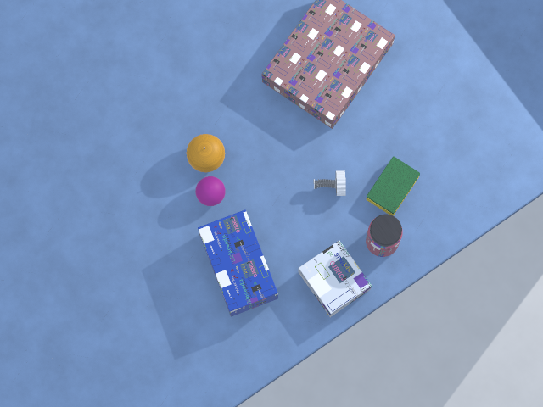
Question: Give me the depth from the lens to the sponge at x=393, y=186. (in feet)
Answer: 9

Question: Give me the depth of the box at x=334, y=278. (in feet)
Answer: 9

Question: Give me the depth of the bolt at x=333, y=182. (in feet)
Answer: 9

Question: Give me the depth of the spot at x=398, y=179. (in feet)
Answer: 9

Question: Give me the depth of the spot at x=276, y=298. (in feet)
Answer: 9

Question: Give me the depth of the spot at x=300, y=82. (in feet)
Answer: 9

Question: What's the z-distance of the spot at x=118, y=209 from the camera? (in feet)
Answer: 9

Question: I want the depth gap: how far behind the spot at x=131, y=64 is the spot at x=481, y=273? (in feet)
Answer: 2

